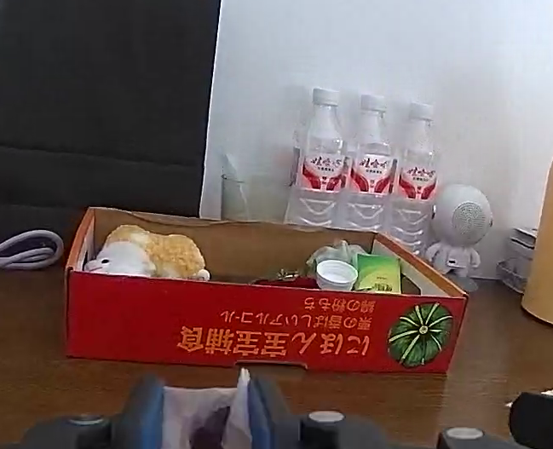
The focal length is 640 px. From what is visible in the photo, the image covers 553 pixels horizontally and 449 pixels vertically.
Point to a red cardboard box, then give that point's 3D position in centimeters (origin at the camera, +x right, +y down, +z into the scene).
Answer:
(262, 342), at (-1.1, 9.1, 48.7)

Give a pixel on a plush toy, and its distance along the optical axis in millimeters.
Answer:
[155,254], 618 millimeters

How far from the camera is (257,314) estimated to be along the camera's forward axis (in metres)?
0.480

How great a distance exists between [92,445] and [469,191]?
76.3 centimetres

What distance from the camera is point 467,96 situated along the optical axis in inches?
32.58

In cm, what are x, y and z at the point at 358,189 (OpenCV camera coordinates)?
(10.0, -4.2, 77.4)

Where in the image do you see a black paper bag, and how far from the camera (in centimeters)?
(95, 107), 65.5 centimeters

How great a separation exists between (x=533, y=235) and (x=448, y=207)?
0.470 ft

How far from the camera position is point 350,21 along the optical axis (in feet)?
2.566

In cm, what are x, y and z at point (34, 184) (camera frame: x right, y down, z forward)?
(-26.3, -4.5, 65.9)

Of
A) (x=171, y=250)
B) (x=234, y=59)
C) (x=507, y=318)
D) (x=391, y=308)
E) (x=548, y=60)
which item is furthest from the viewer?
(x=548, y=60)

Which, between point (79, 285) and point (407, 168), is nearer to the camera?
point (79, 285)

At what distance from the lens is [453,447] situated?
0.091 m

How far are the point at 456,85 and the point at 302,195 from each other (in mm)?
266

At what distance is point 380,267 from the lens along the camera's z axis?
25.12 inches

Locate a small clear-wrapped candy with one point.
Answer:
[202, 423]

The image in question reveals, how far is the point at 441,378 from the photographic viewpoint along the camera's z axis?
0.522 meters

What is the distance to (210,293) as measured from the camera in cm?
46.7

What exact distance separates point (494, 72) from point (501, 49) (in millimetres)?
34

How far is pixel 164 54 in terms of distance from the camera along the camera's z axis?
652 millimetres

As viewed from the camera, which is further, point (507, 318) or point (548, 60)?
point (548, 60)
